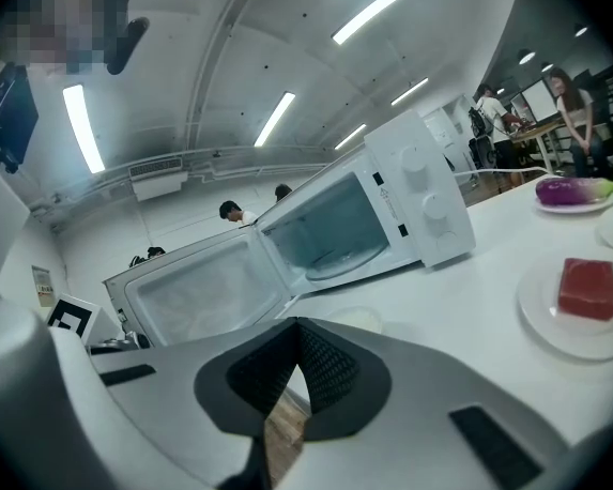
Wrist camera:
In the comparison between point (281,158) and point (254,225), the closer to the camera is point (254,225).
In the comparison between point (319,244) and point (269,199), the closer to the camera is point (319,244).
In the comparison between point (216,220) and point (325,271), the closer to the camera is point (325,271).
